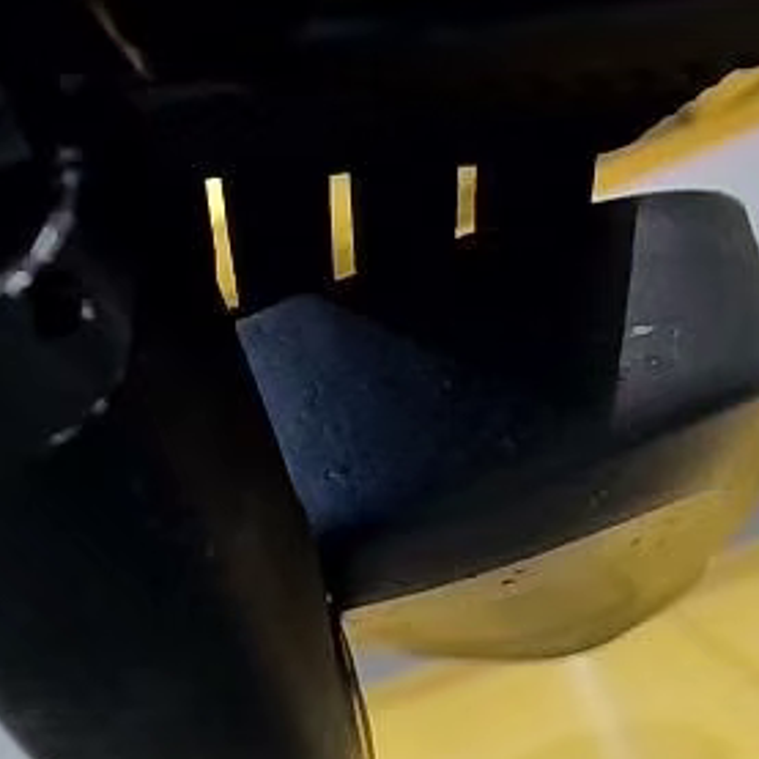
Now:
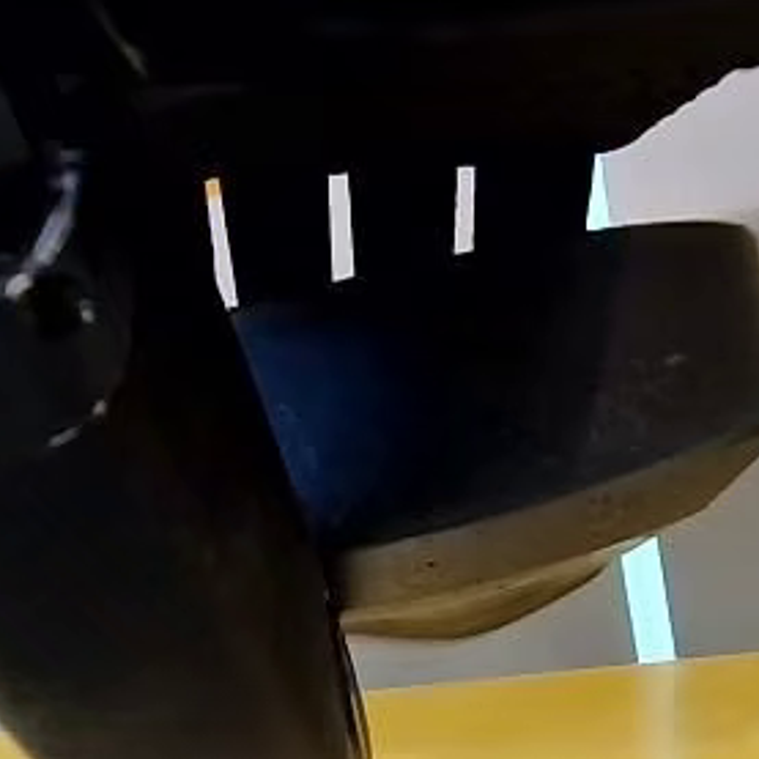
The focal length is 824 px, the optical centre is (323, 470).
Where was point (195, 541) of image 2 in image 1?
on the gripper
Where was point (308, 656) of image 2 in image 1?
on the gripper
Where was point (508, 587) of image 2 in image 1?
on the gripper
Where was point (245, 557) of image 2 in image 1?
on the gripper
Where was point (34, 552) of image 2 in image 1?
on the gripper
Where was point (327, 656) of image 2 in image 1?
on the gripper
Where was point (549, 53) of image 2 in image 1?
on the gripper
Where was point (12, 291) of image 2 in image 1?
on the gripper
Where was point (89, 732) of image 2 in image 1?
on the gripper
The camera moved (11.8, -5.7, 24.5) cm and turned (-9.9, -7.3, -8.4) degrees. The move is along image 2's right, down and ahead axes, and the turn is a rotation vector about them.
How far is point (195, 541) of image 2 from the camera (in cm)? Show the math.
Match in image 1: it moves with the camera, so can't triangulate
Depth by eye ≈ 6.4 cm
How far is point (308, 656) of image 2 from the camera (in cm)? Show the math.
Match in image 1: it moves with the camera, so can't triangulate
Depth by eye ≈ 7.3 cm
